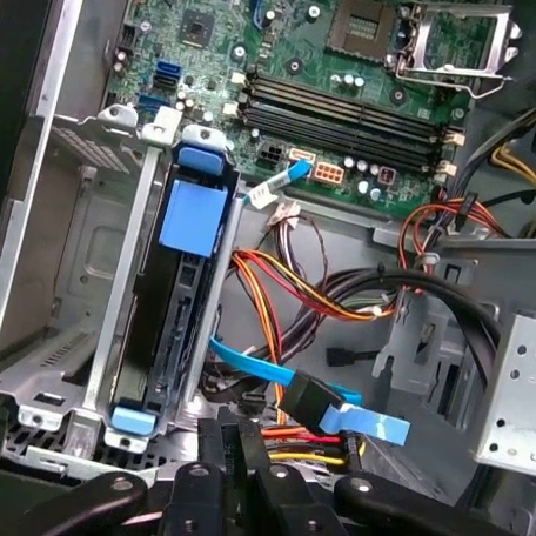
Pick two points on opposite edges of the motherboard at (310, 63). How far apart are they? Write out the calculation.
Real span ≈ 24.2 cm
Edges: (125, 20), (469, 100)
Apparent span = sqrt((469 - 125)^2 + (100 - 20)^2) = 353 px
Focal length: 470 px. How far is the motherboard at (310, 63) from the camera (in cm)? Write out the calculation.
Distance from the camera = focal length * real span / apparent span = 470 * 24.2 / 353 = 32.2 cm
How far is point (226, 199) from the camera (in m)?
0.187
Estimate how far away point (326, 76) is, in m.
0.318
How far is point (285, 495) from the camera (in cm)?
10.0
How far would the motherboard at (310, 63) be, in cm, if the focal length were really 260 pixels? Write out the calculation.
Distance from the camera = focal length * real span / apparent span = 260 * 24.2 / 353 = 17.8 cm
